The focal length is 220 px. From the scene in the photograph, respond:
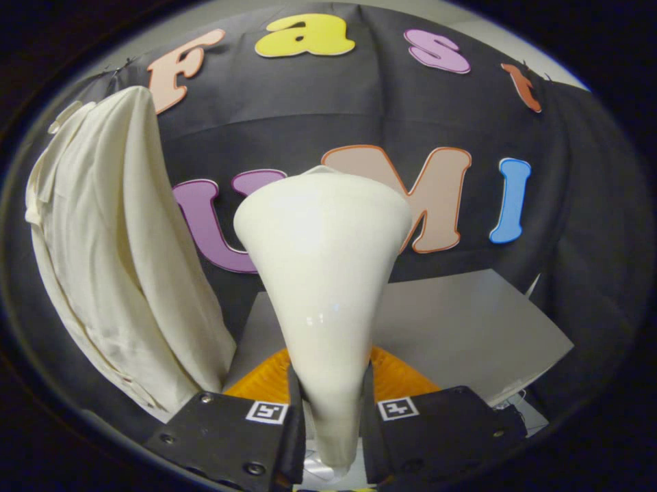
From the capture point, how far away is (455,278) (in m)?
0.409

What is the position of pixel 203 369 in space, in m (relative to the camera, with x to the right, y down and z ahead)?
(-0.138, 0.152, 0.180)

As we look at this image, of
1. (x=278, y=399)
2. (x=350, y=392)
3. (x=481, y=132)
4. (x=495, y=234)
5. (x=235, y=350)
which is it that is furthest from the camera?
(x=495, y=234)

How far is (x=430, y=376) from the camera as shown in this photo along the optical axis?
0.682 feet

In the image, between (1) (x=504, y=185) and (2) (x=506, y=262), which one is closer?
(1) (x=504, y=185)

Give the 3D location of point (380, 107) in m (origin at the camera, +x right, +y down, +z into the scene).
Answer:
(0.106, -0.335, 0.376)

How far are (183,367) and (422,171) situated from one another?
0.556m

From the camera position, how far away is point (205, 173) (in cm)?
41.3

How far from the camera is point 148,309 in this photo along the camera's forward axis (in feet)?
0.459

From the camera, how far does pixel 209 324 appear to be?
7.86 inches

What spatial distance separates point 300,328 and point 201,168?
0.469m

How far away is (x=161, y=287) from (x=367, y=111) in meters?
0.480

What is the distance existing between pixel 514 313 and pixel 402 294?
0.225 metres

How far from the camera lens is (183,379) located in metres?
0.158

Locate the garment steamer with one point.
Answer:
(325,273)

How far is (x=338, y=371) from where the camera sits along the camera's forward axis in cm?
9.5

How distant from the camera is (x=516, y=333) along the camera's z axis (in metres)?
0.234

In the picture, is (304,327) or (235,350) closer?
(304,327)
